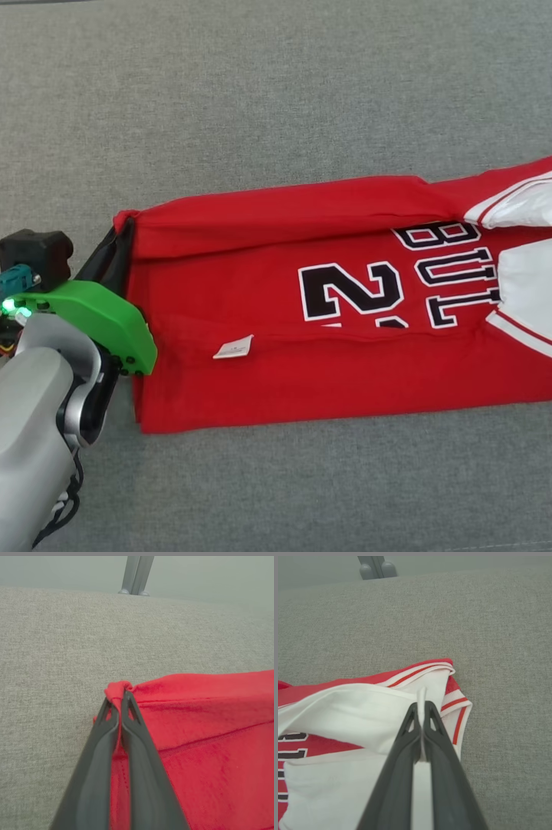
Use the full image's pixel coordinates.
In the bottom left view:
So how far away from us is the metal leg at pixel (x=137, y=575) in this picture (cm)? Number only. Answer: 53.6
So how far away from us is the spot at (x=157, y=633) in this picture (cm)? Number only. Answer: 22.0
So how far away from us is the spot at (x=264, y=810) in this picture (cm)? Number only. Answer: 12.9
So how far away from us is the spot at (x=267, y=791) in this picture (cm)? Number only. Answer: 13.8
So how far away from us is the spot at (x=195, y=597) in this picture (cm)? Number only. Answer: 64.6
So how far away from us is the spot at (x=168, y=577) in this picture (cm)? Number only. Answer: 56.7
